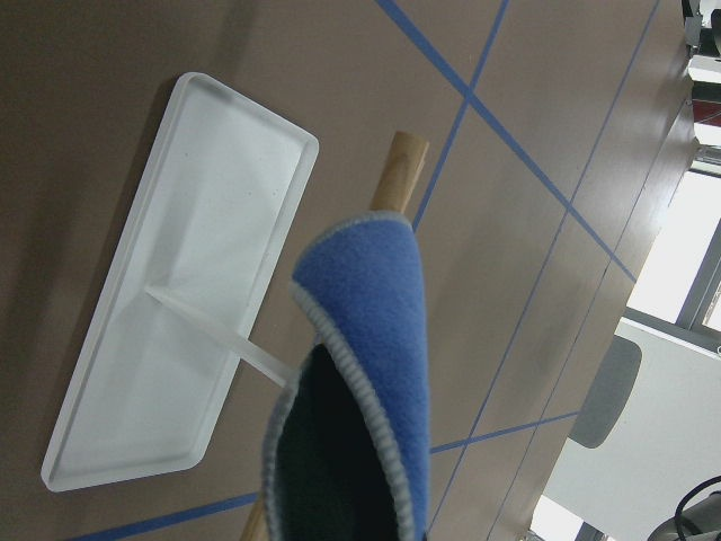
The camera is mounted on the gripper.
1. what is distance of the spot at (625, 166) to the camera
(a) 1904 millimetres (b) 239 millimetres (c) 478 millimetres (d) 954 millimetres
d
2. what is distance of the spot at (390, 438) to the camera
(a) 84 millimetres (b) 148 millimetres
b
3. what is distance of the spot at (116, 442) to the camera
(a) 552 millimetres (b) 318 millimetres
b
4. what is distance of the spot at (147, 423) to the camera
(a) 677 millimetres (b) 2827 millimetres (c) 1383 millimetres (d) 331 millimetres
d
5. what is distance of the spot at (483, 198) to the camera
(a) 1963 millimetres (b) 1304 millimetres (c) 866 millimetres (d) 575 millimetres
d
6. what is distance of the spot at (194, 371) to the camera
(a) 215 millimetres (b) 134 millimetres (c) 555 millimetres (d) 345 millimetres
d
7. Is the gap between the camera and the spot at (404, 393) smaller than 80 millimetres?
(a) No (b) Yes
a
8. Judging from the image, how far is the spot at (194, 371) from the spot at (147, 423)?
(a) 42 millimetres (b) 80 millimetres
a
